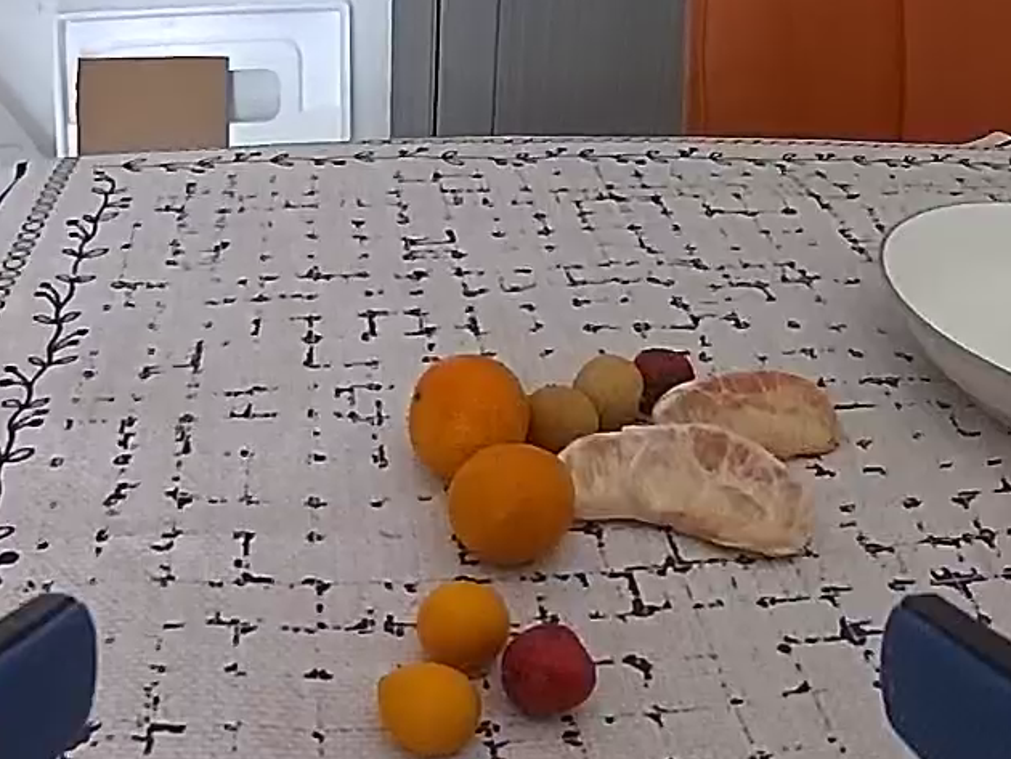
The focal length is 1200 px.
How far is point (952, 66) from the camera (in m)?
1.01
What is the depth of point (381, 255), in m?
0.54
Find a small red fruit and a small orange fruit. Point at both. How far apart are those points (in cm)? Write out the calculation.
Small red fruit: at (548, 671), depth ~ 29.5 cm
Small orange fruit: at (430, 708), depth ~ 28.3 cm
Offset in the image plane ~ 3.0 cm
Depth offset = 29.5 - 28.3 = 1.2 cm
Total distance = sqrt(offset in the image plane**2 + depth offset**2) = sqrt(3.0**2 + 1.2**2) = 3.2 cm
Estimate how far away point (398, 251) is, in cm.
54.9
